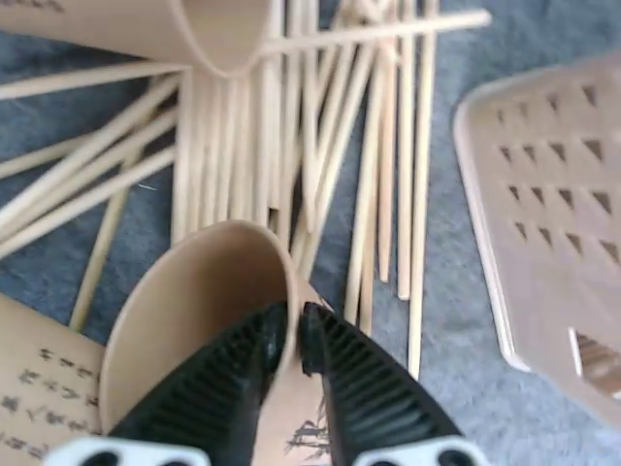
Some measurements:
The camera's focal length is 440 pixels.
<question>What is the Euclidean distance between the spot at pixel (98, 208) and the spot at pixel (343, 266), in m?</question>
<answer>0.11 meters</answer>
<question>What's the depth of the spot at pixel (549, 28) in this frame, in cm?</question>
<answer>20 centimeters</answer>
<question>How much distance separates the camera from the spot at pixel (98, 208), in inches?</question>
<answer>7 inches</answer>
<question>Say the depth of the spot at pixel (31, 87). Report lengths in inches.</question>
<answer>7 inches</answer>
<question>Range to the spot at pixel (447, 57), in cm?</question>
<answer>19 centimeters</answer>
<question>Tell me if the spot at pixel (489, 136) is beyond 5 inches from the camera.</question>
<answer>yes</answer>
